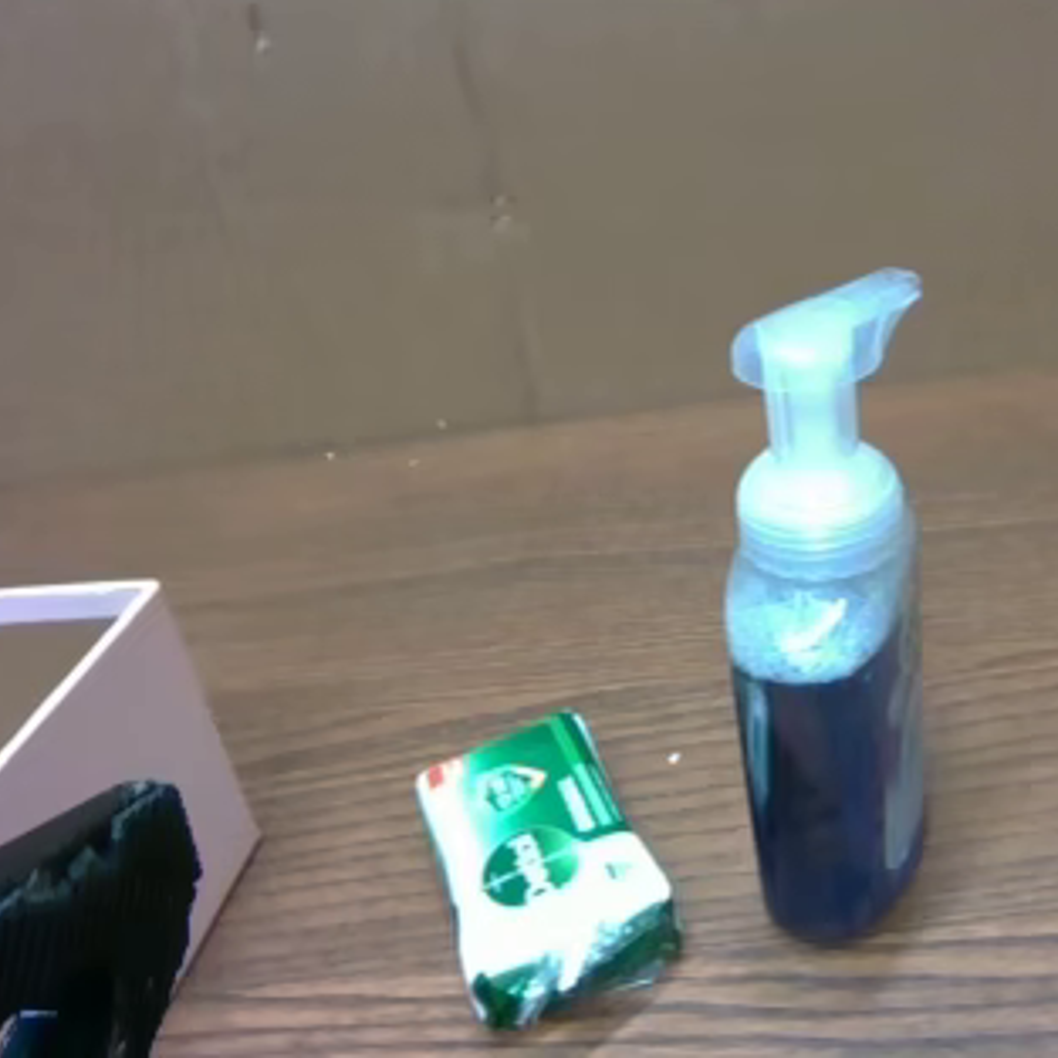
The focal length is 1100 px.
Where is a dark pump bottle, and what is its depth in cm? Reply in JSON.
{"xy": [826, 654], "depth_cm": 26.3}
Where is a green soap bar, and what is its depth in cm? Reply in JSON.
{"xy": [545, 863], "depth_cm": 30.4}
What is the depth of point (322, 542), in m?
0.548
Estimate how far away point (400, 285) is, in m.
0.605
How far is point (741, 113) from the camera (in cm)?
56.4
